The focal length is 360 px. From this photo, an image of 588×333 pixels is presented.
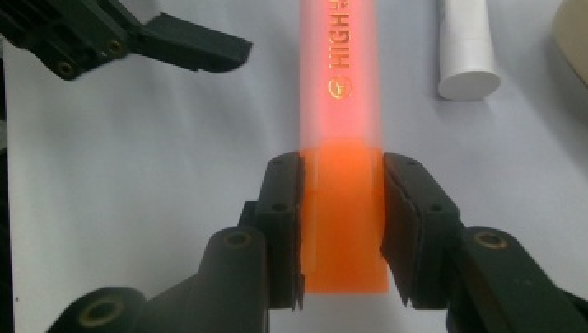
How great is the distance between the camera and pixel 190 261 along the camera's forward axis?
17.7cm

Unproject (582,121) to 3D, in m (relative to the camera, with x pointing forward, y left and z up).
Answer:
(0.160, -0.135, 0.021)

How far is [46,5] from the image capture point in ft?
0.41

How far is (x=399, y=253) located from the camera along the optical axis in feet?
0.25

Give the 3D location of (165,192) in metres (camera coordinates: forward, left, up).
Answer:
(0.190, 0.067, -0.013)

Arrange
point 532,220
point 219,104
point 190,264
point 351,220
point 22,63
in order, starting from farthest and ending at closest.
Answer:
point 22,63
point 219,104
point 190,264
point 532,220
point 351,220

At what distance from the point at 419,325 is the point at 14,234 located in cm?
21.2

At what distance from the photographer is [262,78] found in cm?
19.8

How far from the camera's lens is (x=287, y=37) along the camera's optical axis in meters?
0.20

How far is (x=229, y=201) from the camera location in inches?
7.15

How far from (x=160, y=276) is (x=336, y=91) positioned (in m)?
0.14

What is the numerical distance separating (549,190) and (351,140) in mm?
124

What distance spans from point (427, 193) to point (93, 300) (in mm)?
64

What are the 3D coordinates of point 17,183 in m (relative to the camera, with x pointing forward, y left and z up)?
(0.208, 0.156, -0.010)

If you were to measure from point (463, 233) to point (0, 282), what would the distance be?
1.120 ft

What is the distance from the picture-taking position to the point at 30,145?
214 mm

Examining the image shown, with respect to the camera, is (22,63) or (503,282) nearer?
(503,282)

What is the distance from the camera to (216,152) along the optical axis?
191 millimetres

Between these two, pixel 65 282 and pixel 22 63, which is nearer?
pixel 65 282

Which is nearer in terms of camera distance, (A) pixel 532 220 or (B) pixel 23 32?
(B) pixel 23 32

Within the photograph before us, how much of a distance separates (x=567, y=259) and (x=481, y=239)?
117 millimetres

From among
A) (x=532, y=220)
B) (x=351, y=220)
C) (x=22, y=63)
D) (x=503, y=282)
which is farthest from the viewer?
(x=22, y=63)

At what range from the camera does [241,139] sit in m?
0.19
